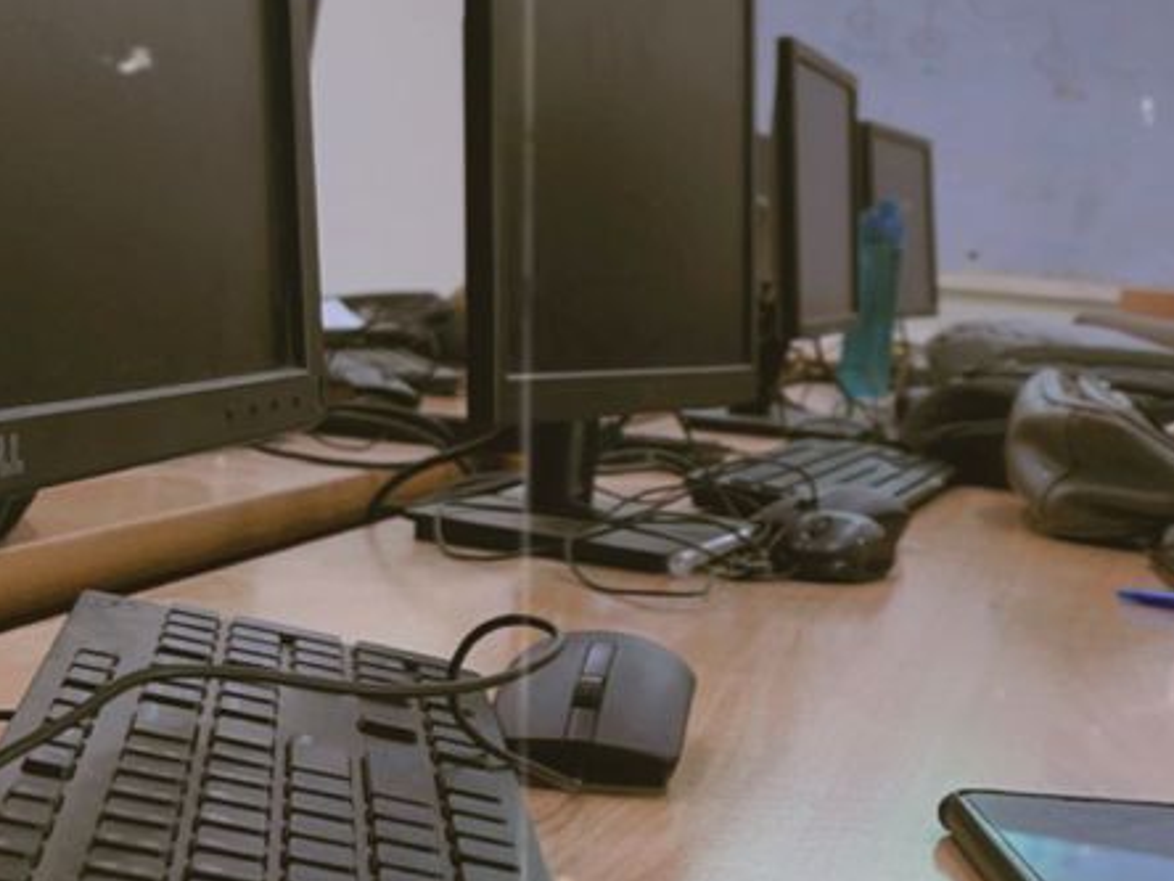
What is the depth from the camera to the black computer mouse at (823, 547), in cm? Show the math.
Opposite edges: (763, 540), (896, 552)
Real size parallel to the image plane: about 9.1 cm
Apparent size = sqrt((896 - 763)^2 + (552 - 540)^2) = 134 px
Focal length: about 1880 px
Depth = focal length * real size / apparent size = 1880 * 9.1 / 134 = 127.7 cm
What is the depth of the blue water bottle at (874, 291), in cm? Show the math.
Opposite edges: (882, 199), (863, 408)
Real size parallel to the image plane: about 29.1 cm
Apparent size = sqrt((882 - 863)^2 + (408 - 199)^2) = 210 px
Depth = focal length * real size / apparent size = 1880 * 29.1 / 210 = 260.5 cm
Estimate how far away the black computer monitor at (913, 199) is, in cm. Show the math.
Opposite edges: (894, 127), (901, 319)
Real size parallel to the image plane: about 31.4 cm
Apparent size = sqrt((901 - 894)^2 + (319 - 127)^2) = 192 px
Depth = focal length * real size / apparent size = 1880 * 31.4 / 192 = 307.5 cm
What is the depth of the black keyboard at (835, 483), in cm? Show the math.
Opposite edges: (686, 478), (951, 478)
Real size parallel to the image plane: about 23.1 cm
Apparent size = 951 - 686 = 265 px
Depth = focal length * real size / apparent size = 1880 * 23.1 / 265 = 163.9 cm
